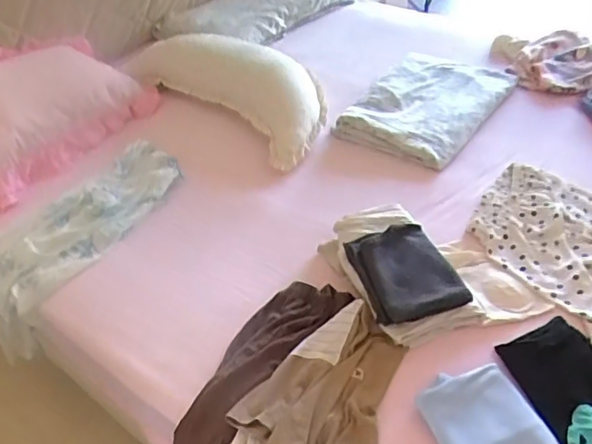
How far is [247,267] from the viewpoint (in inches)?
45.93

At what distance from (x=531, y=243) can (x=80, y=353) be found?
0.987m

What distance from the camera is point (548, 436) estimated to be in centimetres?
82.8

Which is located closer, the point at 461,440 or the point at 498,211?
the point at 461,440

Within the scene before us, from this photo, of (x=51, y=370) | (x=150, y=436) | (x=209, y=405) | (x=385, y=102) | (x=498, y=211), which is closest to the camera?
(x=209, y=405)

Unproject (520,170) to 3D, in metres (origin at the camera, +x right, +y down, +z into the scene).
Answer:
(0.561, -0.130, 1.324)

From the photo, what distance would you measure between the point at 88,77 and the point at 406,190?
3.186 ft

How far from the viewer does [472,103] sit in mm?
1487

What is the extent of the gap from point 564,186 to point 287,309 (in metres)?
0.746

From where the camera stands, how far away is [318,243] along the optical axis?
4.034 ft

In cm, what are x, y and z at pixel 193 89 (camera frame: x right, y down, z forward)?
(-31.8, -41.3, 164.6)

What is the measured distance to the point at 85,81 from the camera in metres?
1.536

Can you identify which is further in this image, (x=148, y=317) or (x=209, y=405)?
(x=148, y=317)

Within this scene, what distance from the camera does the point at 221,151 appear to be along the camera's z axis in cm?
149.1

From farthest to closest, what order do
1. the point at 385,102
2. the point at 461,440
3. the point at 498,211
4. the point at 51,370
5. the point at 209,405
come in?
the point at 51,370 > the point at 385,102 > the point at 498,211 > the point at 209,405 > the point at 461,440

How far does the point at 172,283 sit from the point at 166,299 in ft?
0.115

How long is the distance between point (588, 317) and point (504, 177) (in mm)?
437

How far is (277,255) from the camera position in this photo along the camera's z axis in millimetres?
1203

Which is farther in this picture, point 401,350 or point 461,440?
point 401,350

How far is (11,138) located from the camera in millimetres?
1417

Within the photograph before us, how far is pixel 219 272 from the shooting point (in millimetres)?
1133

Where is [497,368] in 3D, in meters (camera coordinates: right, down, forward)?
(0.348, 0.254, 0.913)

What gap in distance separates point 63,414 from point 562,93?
5.723 ft
